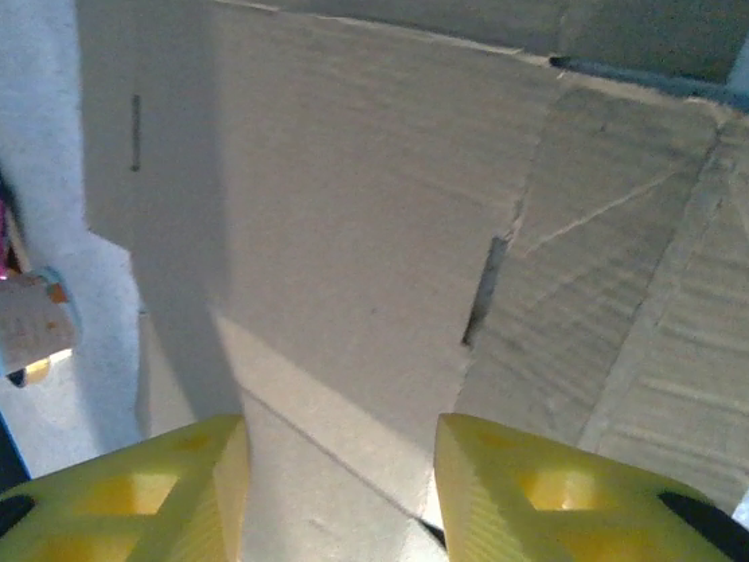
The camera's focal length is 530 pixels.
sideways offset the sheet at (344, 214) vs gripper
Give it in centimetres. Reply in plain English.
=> 0.3 cm right, approximately.
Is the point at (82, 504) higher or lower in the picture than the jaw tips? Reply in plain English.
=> The point at (82, 504) is lower in the picture.
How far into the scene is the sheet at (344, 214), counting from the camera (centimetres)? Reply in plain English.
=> 20.8 cm, roughly.
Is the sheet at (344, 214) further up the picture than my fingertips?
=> Yes.
